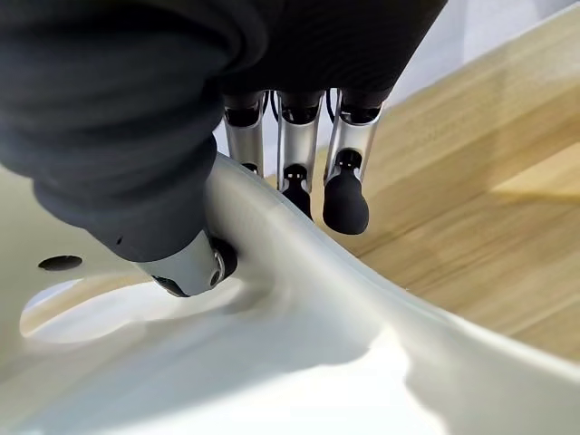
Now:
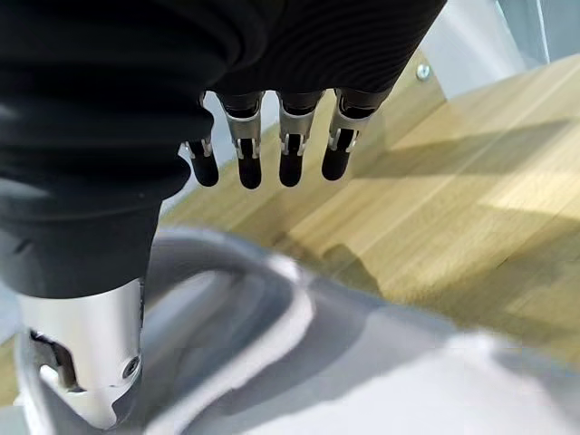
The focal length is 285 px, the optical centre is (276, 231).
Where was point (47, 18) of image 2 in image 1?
on the gripper
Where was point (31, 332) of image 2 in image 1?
on the gripper
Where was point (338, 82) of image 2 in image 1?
on the gripper
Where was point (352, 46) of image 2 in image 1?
on the gripper
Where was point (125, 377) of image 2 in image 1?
on the gripper
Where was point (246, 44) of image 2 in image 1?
on the gripper
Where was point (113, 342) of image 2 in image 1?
on the gripper
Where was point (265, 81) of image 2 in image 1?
on the gripper
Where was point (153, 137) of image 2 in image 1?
on the gripper
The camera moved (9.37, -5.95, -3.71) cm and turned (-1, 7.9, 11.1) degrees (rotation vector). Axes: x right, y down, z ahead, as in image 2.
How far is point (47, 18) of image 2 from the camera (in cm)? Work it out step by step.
Match in image 1: it moves with the camera, so can't triangulate
Depth by eye ≈ 3.5 cm
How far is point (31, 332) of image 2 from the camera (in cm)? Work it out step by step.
Match in image 1: it moves with the camera, so can't triangulate
Depth by eye ≈ 6.3 cm
